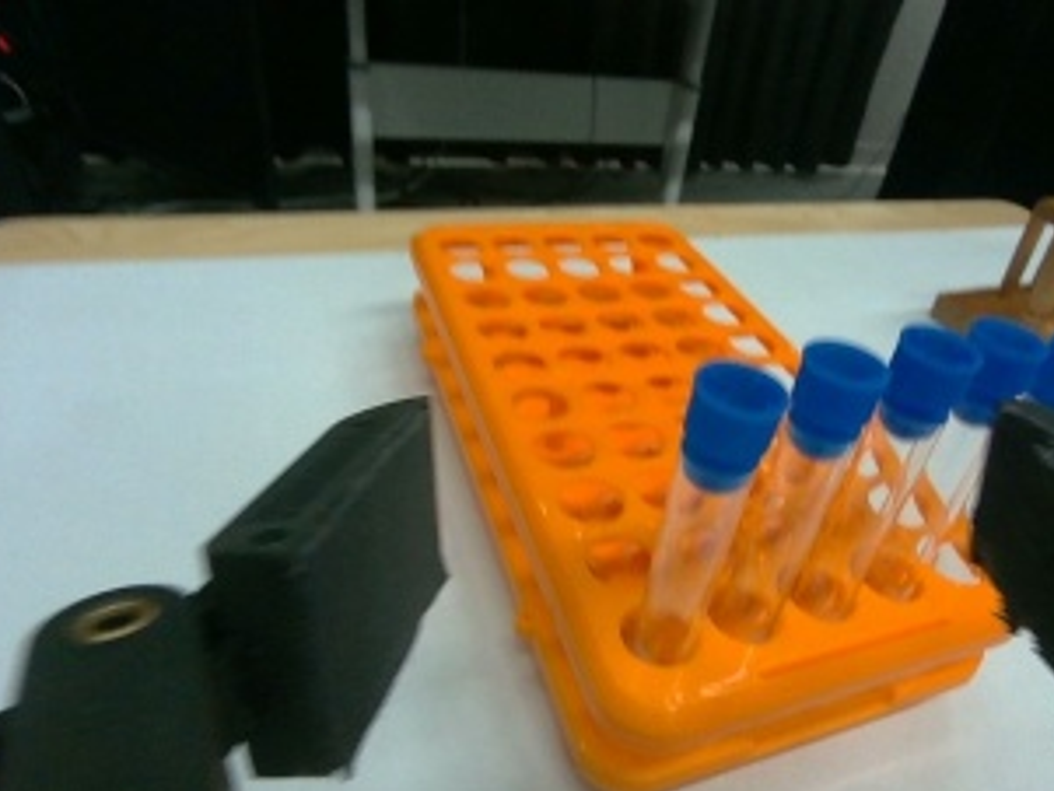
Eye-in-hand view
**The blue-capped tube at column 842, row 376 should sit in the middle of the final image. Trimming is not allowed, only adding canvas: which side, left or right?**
right

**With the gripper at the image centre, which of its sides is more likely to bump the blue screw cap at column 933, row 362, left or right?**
right

